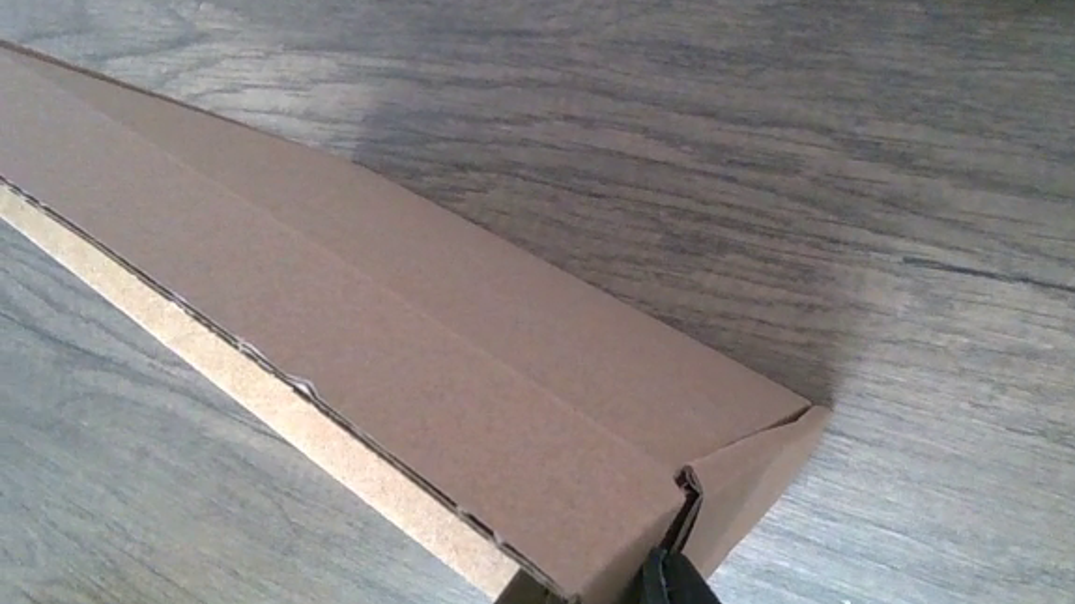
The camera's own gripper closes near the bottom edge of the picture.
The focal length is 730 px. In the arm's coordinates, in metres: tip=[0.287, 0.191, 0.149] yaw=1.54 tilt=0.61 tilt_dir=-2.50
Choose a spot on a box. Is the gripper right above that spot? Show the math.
Box: at (537, 427)
Spot straight below the gripper: (606, 596)
Offset right in the picture ≈ -0.012 m
Offset up in the picture ≈ 0.021 m
Picture right, in the arm's axes = (cos(yaw), sin(yaw)) = (cos(1.54), sin(1.54)) = (0.031, 1.000)
Picture up, in the arm's axes = (-sin(yaw), cos(yaw)) = (-1.000, 0.031)
Move = offset right × picture right + offset up × picture up = -0.012 × (0.031, 1.000) + 0.021 × (-1.000, 0.031) = (-0.021, -0.011) m
New position = tip + move = (0.287, 0.191) + (-0.021, -0.011) = (0.266, 0.180) m
Distance to move = √((-0.021)² + (-0.011)²) = 0.024 m
Lined up (within 0.02 m)? 0.024 ≥ 0.02, so no
